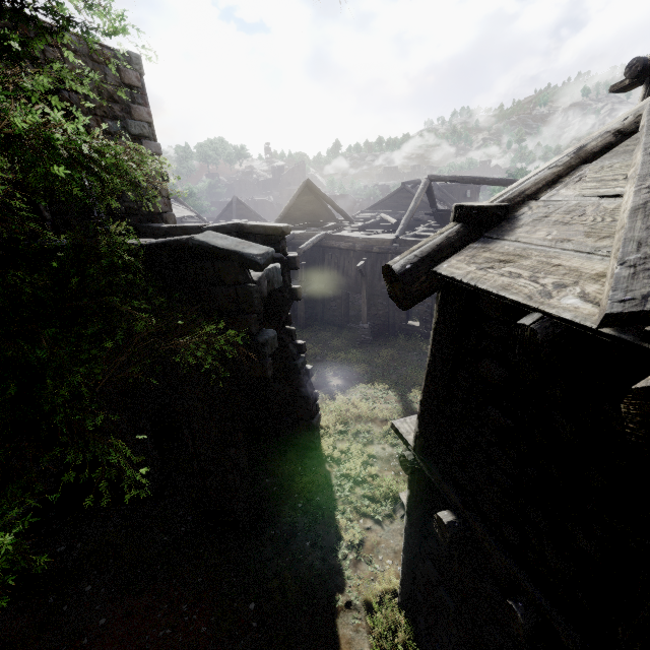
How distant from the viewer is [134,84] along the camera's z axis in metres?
9.22

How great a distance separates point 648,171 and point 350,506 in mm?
8684

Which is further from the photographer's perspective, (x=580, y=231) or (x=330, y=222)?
(x=330, y=222)

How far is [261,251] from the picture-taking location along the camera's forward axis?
16.6 ft

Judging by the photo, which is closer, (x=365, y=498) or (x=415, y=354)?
(x=365, y=498)

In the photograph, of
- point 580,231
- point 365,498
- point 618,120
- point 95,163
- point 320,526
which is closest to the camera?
point 580,231

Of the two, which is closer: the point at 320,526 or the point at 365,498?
the point at 320,526

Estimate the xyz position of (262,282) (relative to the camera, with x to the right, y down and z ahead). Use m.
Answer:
(-1.11, -0.75, 5.75)

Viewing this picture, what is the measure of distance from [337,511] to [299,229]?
19452 millimetres

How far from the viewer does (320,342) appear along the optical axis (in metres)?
18.7

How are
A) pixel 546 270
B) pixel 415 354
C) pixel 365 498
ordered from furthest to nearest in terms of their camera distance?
pixel 415 354 → pixel 365 498 → pixel 546 270

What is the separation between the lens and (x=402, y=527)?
26.3ft

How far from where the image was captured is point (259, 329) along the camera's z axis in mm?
5695

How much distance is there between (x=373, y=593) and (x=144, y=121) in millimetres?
13314

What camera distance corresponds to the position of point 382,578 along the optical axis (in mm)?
6523

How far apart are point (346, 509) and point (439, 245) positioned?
762 centimetres

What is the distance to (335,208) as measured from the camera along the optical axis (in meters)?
25.4

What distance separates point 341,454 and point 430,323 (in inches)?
393

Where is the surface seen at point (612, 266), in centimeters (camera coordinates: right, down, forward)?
(164, -33, 186)

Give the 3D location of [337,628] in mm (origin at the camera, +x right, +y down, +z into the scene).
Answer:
(232, 5539, 5938)

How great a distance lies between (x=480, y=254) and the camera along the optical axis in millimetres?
2906

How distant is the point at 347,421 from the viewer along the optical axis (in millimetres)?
12258

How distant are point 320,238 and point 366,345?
7042 millimetres
